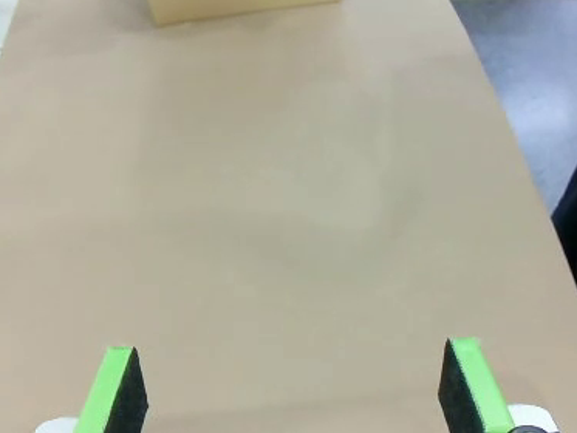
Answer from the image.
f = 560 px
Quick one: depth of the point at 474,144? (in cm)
54.9 cm
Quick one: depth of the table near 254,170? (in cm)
54.6 cm
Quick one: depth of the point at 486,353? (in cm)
43.8 cm
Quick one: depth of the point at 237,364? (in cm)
44.6 cm
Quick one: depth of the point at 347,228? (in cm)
50.7 cm
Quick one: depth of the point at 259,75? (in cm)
61.4 cm
